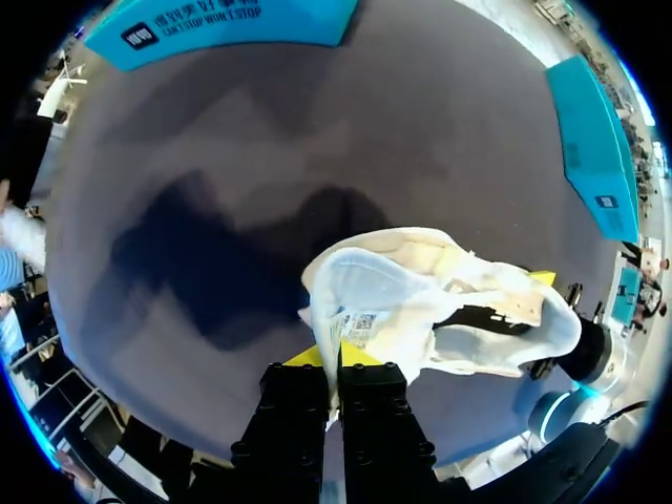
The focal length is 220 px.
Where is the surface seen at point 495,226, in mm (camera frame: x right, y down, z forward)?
(185, -36, 205)

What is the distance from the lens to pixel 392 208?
7.66 inches

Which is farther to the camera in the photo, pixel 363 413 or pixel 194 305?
pixel 194 305

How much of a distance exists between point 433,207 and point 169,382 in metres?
0.392

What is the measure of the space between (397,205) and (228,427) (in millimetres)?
363

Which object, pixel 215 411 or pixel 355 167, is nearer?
pixel 355 167

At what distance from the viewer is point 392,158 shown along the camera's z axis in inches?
7.40

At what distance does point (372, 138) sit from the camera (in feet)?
0.604

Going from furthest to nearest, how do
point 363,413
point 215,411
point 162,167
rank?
point 215,411
point 162,167
point 363,413

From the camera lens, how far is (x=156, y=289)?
18.9 centimetres

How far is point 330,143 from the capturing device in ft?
0.599

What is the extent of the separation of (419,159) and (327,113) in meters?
0.098

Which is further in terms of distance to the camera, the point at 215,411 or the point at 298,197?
the point at 215,411

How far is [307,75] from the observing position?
0.556 feet

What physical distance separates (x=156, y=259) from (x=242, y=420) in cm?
23.0

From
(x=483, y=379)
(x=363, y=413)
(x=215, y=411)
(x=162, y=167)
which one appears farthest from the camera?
(x=483, y=379)

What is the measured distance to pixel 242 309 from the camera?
198mm

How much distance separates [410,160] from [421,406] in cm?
30.3

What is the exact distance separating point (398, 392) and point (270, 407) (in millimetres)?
49

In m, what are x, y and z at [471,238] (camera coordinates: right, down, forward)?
(0.148, -0.020, 0.205)

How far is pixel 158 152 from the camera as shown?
168 mm

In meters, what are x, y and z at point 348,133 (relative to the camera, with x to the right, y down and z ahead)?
(0.013, -0.114, 0.182)

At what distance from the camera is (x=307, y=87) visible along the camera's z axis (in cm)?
17.2
